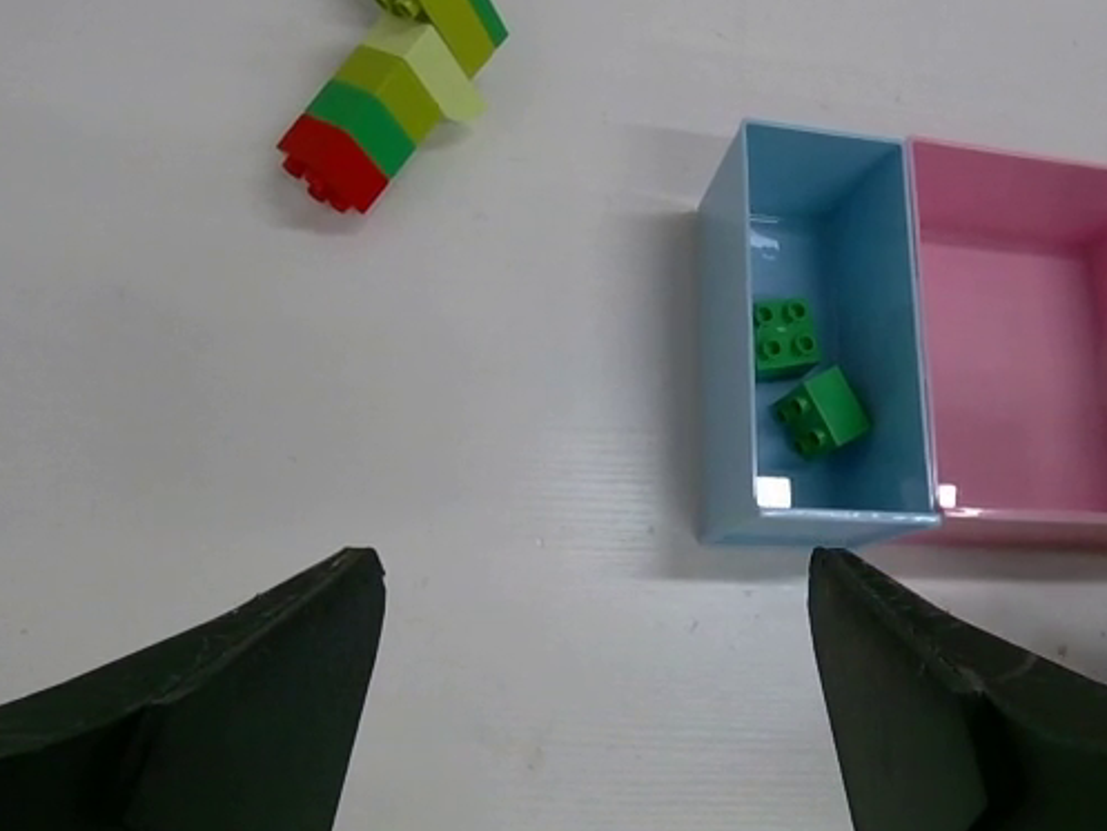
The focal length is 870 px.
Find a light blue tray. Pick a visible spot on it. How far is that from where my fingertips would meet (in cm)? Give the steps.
Where the fingertips would meet: at (589, 566), depth ≈ 14.9 cm
Light blue tray: at (807, 214), depth ≈ 42.3 cm
Forward = object depth − fingertip depth = 42.3 − 14.9 = 27.4 cm
Right of the fingertips ≈ 9.5 cm
Down from the fingertips ≈ -14.1 cm
Straight-line distance = √(forward² + right² + down²) = √(27.4² + 9.5² + (-14.1)²) = 32.2 cm
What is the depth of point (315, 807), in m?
0.119
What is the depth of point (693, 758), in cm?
36.3
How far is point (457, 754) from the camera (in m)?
0.344
